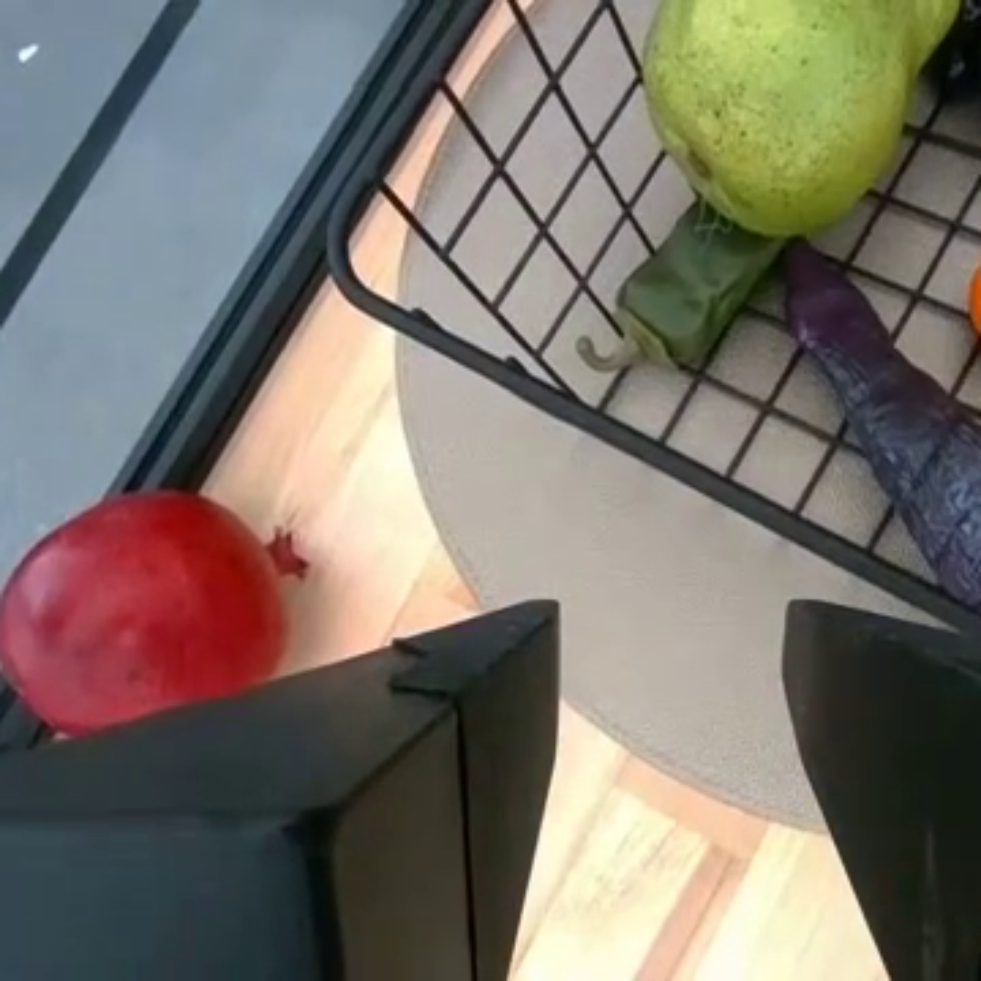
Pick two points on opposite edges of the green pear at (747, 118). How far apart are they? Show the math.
Real size ≈ 7.0 cm
Edges: (652, 118), (903, 118)
Size in pixels = 903 - 652 = 251 px
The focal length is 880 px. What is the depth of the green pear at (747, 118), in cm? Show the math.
Depth = focal length × real size / size in pixels = 880 × 7.0 / 251 = 24.5 cm
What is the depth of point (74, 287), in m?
1.465
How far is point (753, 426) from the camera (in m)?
0.307
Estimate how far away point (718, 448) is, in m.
0.308
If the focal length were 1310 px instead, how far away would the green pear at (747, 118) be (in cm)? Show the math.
Depth = focal length × real size / size in pixels = 1310 × 7.0 / 251 = 36.5 cm
